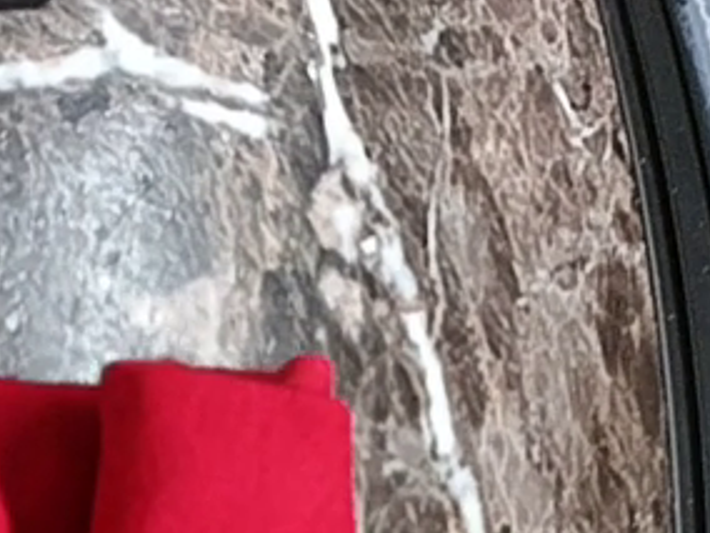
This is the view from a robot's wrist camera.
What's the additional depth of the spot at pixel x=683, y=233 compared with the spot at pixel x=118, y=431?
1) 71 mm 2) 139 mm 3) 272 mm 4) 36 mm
2
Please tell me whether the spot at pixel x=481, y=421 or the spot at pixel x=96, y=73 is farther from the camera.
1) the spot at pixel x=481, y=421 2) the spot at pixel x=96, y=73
1
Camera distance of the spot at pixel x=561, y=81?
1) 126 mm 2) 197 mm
2
